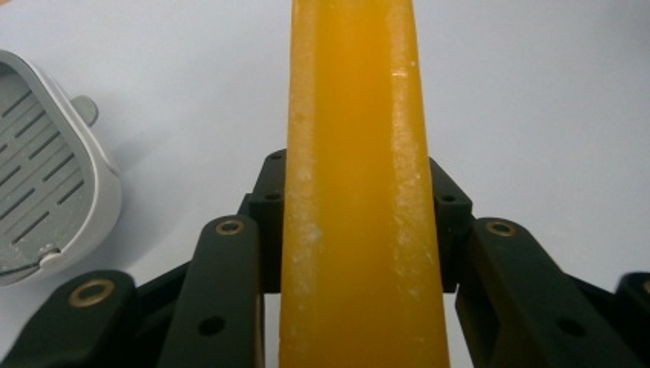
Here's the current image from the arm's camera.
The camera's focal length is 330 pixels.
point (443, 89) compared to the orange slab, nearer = orange slab
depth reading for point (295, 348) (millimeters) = 66
